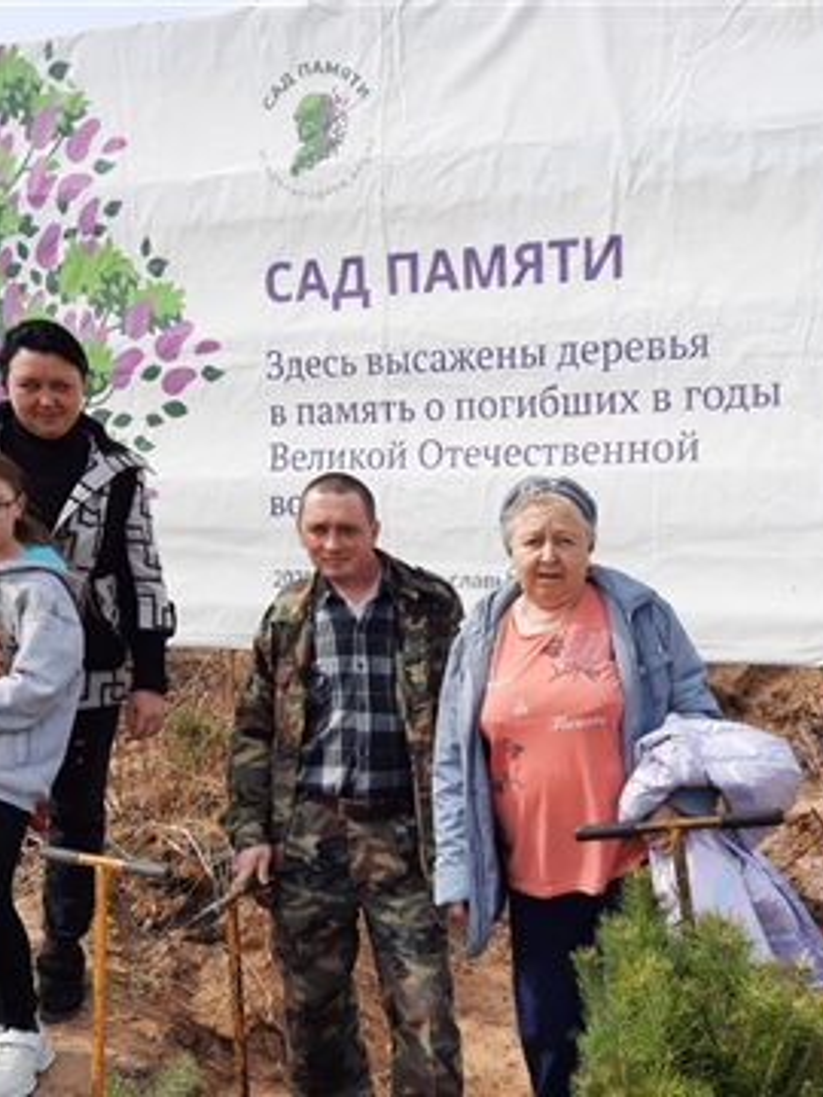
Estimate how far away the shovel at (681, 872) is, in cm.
219.5
